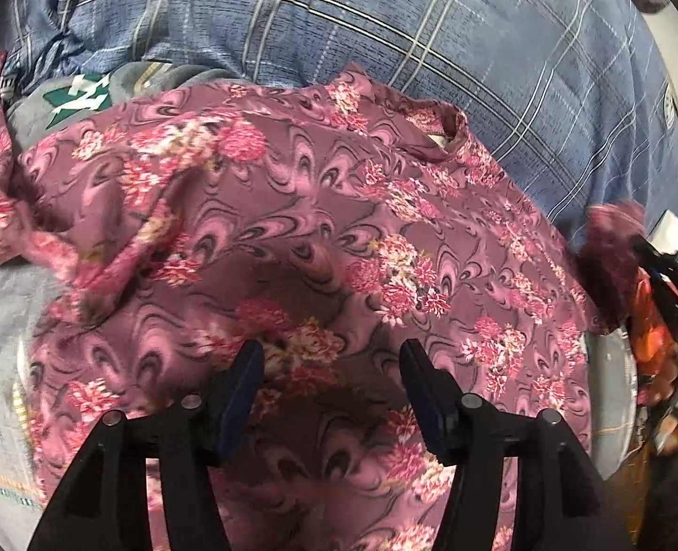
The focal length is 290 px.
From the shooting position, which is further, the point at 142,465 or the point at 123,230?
the point at 123,230

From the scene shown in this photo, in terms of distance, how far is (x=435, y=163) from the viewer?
0.233m

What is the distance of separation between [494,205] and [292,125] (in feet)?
0.645

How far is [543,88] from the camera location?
0.694ft

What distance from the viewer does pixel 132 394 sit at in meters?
0.084

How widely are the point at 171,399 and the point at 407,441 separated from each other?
108 millimetres

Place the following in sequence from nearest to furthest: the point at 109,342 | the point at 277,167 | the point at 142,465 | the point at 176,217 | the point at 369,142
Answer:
the point at 142,465
the point at 109,342
the point at 176,217
the point at 277,167
the point at 369,142

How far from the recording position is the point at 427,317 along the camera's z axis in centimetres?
15.0

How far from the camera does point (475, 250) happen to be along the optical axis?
0.190 metres

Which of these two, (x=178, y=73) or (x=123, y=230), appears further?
(x=178, y=73)

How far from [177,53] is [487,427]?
1.057 ft

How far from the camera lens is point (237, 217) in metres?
0.128

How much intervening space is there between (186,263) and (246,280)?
0.094 ft

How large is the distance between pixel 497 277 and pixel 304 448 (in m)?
0.174

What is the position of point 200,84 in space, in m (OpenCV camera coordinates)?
(-0.105, -0.145, 0.166)

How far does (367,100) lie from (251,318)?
0.201 metres

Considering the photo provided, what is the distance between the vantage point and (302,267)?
0.439ft

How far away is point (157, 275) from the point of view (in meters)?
0.108

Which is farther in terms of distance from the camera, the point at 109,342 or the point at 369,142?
the point at 369,142

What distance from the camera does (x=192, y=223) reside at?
11.9cm

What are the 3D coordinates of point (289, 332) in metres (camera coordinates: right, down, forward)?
(-0.022, 0.025, 0.123)

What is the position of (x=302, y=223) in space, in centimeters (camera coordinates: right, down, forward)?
(-1.8, -2.6, 14.1)

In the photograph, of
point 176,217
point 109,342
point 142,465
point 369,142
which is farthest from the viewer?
point 369,142
